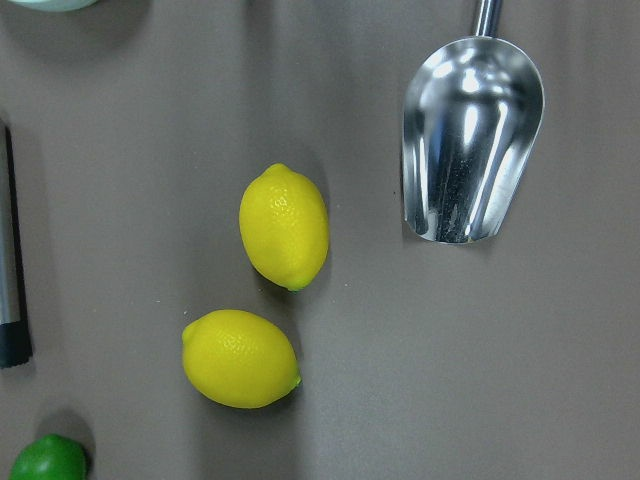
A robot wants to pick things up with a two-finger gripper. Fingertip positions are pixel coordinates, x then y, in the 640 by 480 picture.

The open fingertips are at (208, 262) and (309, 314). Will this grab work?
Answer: No

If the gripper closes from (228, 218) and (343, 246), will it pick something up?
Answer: Yes

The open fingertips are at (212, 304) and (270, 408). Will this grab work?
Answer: Yes

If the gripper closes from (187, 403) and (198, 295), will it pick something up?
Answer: No

